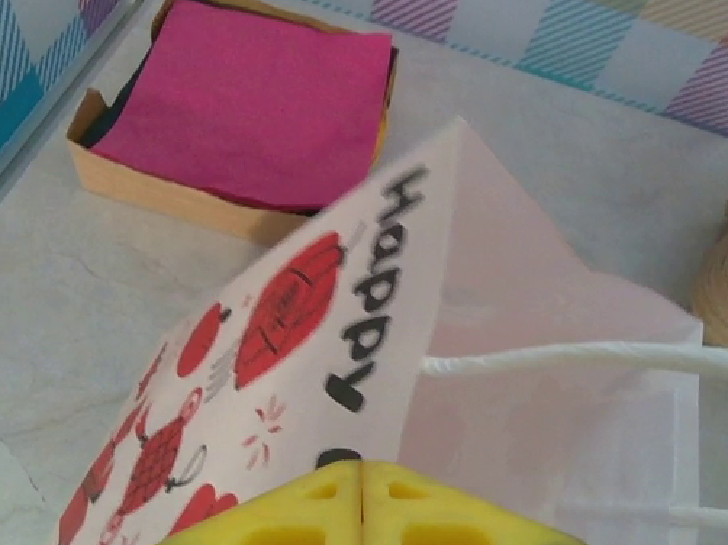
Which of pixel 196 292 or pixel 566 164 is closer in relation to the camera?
pixel 196 292

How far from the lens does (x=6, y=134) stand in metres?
0.503

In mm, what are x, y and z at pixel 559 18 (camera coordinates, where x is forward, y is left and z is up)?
(591, -202, 264)

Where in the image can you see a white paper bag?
[338, 306]

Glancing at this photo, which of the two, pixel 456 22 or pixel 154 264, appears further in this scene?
pixel 456 22

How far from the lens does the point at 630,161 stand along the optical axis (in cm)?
58.0

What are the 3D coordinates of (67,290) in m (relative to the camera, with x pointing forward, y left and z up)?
(0.397, 0.209, -0.013)

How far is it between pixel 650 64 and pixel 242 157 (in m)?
0.457

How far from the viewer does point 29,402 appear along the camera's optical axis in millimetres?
355

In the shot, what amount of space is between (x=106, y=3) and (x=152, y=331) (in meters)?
0.411

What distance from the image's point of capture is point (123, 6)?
0.618 metres

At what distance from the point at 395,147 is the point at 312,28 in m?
0.128

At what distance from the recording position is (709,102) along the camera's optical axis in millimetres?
629

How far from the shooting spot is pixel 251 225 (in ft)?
1.385

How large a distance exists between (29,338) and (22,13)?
0.291 m

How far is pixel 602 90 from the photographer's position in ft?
2.118

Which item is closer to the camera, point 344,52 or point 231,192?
point 231,192

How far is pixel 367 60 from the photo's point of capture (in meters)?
0.493
